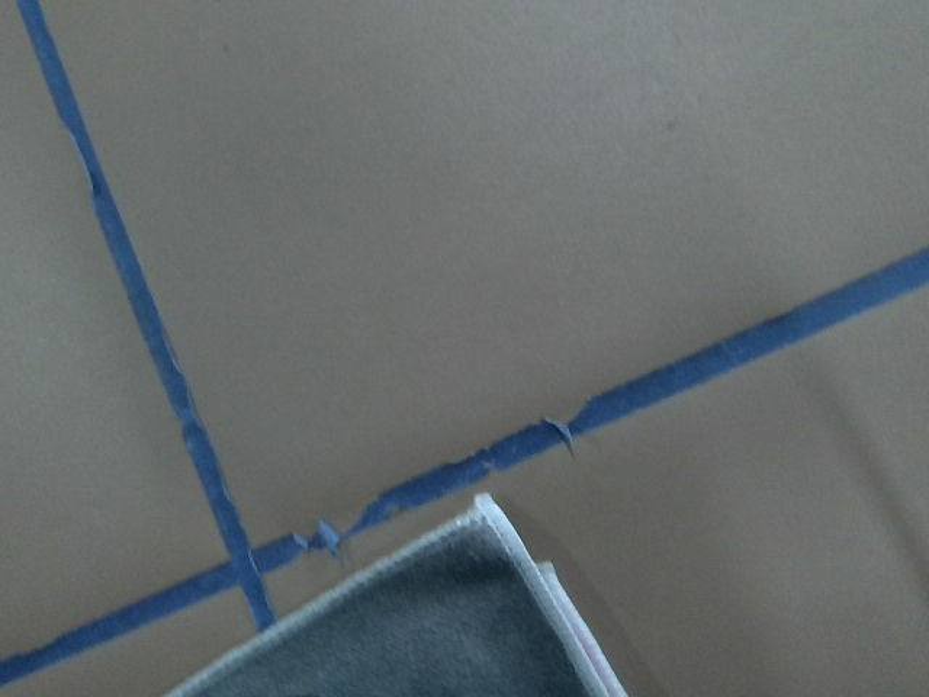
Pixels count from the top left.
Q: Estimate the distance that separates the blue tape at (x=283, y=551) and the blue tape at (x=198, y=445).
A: Roughly 53 mm
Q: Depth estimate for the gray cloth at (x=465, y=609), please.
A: Roughly 226 mm
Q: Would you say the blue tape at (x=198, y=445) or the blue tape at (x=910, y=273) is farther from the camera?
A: The blue tape at (x=198, y=445)
